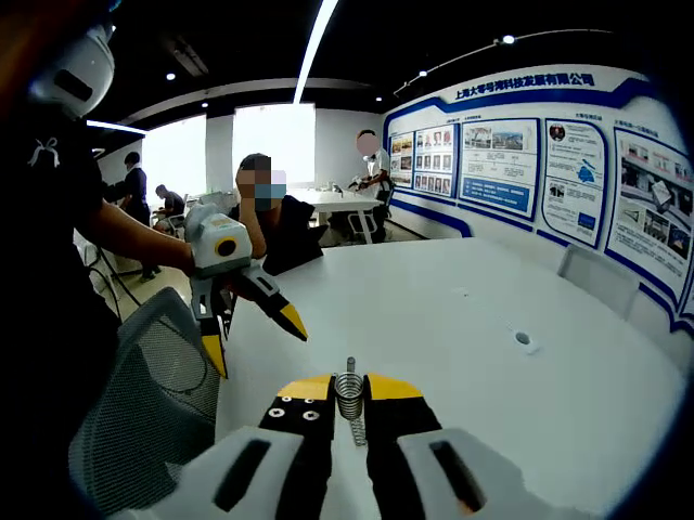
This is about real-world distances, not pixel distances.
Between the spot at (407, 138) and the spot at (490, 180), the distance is 2.07 meters.
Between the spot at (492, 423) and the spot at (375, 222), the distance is 2.54 meters.
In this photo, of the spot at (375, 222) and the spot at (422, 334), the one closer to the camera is the spot at (422, 334).
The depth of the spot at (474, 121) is 2.06 meters.
